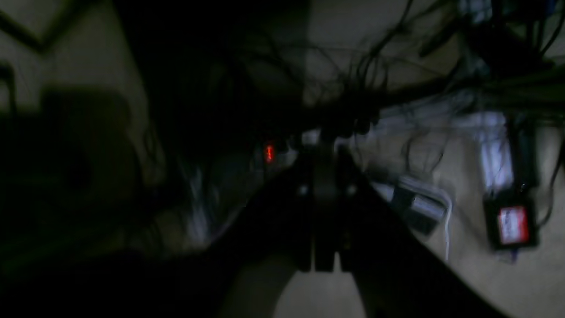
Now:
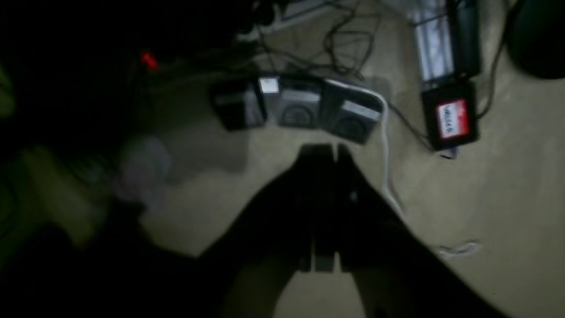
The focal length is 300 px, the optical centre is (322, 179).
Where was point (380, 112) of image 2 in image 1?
[445, 209]
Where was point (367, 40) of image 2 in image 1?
[438, 151]
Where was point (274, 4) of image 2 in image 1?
[370, 121]
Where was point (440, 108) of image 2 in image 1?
[501, 212]
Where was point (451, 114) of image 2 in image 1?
[511, 220]
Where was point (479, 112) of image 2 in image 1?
[538, 222]
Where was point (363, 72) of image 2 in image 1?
[433, 175]
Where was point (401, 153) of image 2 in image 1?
[462, 250]
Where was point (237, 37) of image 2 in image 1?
[338, 140]
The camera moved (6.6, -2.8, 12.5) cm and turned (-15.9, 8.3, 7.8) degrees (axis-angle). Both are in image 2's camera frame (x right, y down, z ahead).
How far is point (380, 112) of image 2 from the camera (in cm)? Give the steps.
Match in image 1: (445, 209)
Lens distortion: small
Corrected for the turn = (445, 209) rotated by (15.9, -8.3, -7.8) degrees = (396, 112)
Parallax in x = 396 - 380 = 16 px
Pixels from centre = 396 - 322 = 74 px
Depth = (focal length * move right - pixels from centre * move ahead) / parallax = (300 * 6.6 - 74 * 12.5) / 16 = (1980 - 925) / 16 = 1055 / 16 = 65.9 cm
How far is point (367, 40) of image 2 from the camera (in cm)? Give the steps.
Match in image 1: (438, 151)
Lens distortion: small
Corrected for the turn = (438, 151) rotated by (15.9, -8.3, -7.8) degrees = (386, 52)
Parallax in x = 386 - 367 = 19 px
Pixels from centre = 386 - 322 = 64 px
Depth = (focal length * move right - pixels from centre * move ahead) / parallax = (300 * 6.6 - 64 * 12.5) / 19 = (1980 - 800) / 19 = 1180 / 19 = 62.1 cm
